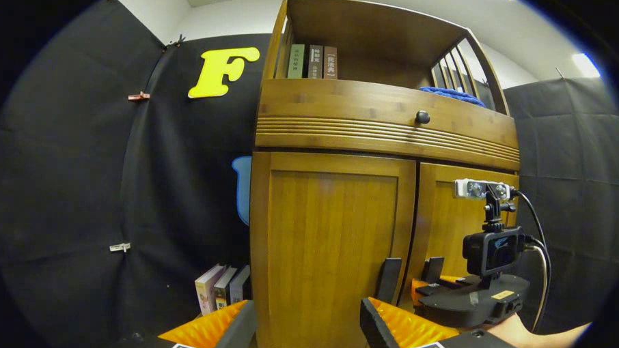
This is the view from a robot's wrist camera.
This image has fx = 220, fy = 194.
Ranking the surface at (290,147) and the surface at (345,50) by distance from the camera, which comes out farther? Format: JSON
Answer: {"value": "surface at (345,50)"}
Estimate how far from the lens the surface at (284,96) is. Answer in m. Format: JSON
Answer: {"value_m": 0.368}
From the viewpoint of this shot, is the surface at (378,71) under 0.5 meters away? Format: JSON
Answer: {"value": false}
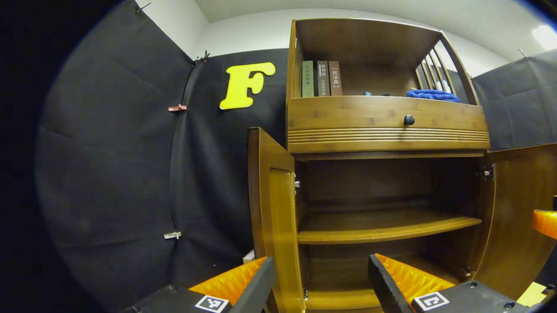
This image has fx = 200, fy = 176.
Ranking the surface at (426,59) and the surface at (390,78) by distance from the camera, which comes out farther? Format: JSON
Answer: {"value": "surface at (390,78)"}
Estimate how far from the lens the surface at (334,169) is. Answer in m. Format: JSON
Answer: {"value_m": 0.718}
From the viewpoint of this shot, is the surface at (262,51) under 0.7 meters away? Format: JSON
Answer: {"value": false}
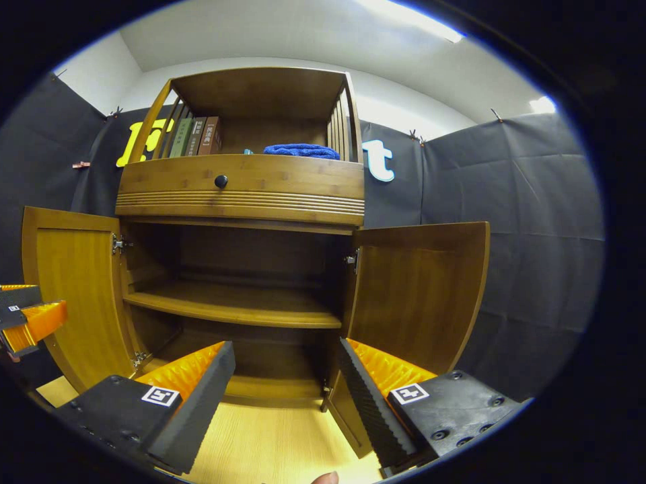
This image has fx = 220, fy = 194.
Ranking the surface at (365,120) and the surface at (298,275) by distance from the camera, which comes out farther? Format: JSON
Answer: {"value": "surface at (365,120)"}
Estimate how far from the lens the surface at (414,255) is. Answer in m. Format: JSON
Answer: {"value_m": 0.252}
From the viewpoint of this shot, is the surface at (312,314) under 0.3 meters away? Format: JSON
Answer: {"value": false}
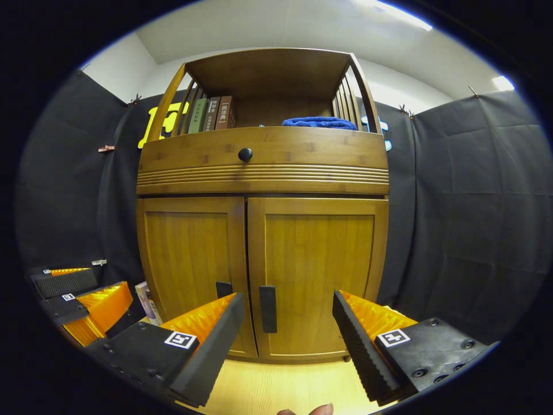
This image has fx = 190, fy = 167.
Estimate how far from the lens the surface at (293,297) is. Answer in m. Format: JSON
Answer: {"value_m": 0.348}
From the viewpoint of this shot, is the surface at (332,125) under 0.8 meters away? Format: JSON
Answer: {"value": true}
